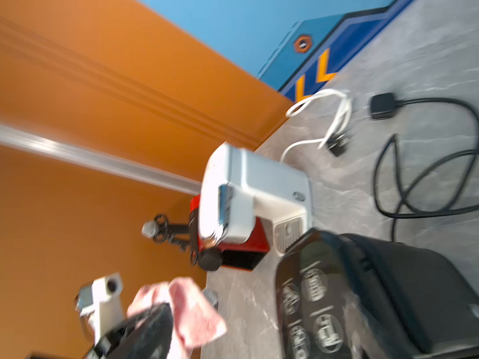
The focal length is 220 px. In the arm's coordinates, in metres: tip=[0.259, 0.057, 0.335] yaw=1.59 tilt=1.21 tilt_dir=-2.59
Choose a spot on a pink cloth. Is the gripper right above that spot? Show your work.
Pink cloth: at (199, 324)
Where the gripper would land: (409, 314)
Gap right in the picture ≈ -0.254 m
Gap up in the picture ≈ -0.015 m
Picture right, in the arm's axes = (cos(yaw), sin(yaw)) = (cos(1.59), sin(1.59)) = (-0.019, 1.000)
Picture up, in the arm's axes = (-sin(yaw), cos(yaw)) = (-1.000, -0.019)
Move = gap right × picture right + gap up × picture up = -0.254 × (-0.019, 1.000) + (-0.015) × (-1.000, -0.019) = (0.020, -0.254) m
Goal = tip + move = (0.259, 0.057) + (0.020, -0.254) = (0.279, -0.197) m
Distance to move = √(0.020² + (-0.254)²) = 0.255 m
Lined up (within 0.02 m)? 0.255 ≥ 0.02, so no
